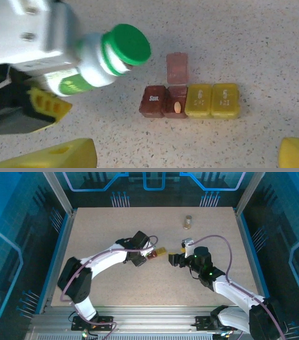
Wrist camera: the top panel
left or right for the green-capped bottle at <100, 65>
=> The green-capped bottle at <100, 65>? left.
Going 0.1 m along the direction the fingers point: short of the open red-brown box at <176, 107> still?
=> yes
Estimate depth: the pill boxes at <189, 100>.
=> Approximately 0.275 m.
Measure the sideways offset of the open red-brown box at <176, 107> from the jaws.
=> From here, 0.009 m left.
